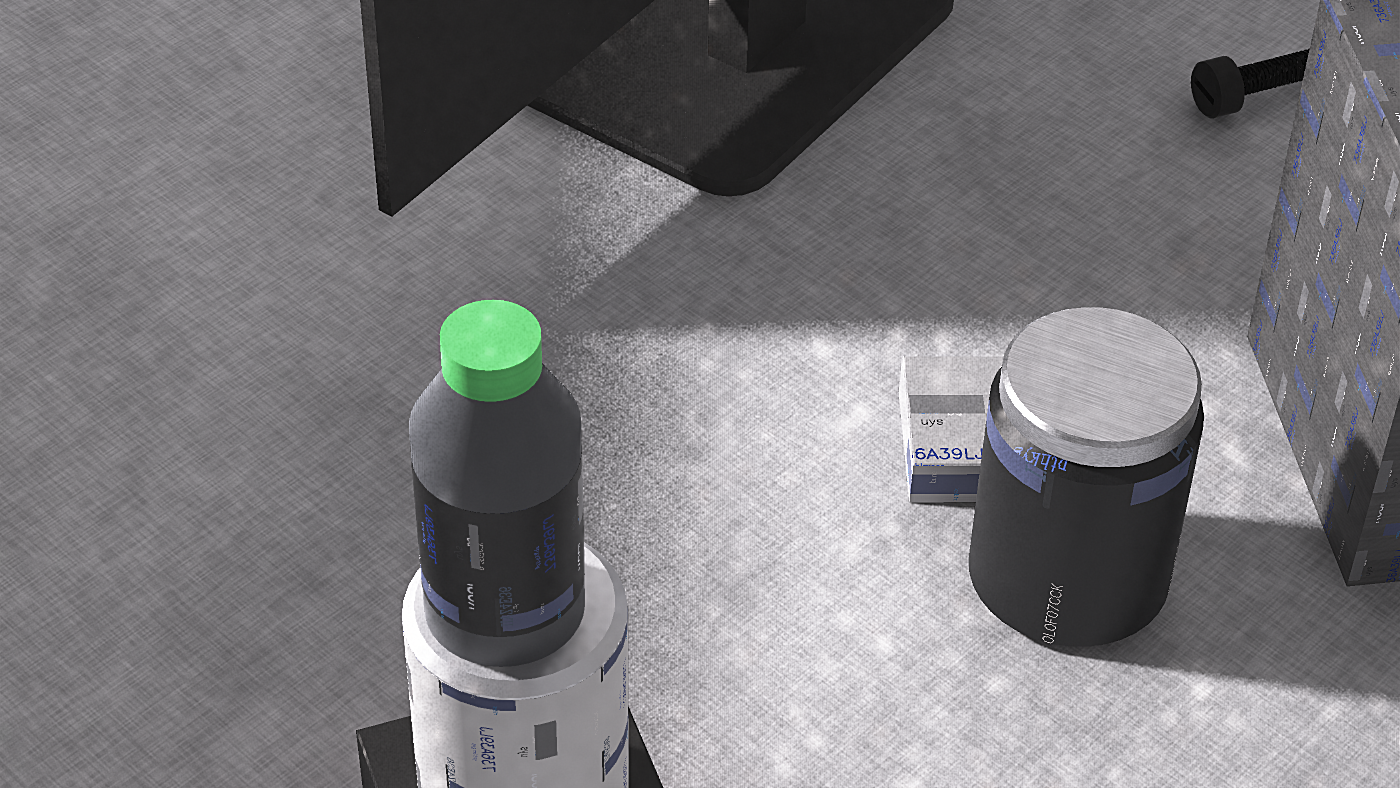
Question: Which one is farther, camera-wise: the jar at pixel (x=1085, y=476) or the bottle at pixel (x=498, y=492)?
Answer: jar

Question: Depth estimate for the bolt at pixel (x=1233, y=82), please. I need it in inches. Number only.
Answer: 56.6

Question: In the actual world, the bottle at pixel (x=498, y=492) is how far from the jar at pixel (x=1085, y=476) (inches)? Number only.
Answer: 14.3

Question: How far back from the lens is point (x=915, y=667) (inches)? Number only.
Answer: 47.1

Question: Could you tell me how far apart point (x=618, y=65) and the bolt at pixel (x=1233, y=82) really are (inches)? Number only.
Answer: 12.6

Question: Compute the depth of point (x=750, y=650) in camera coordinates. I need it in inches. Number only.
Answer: 47.3

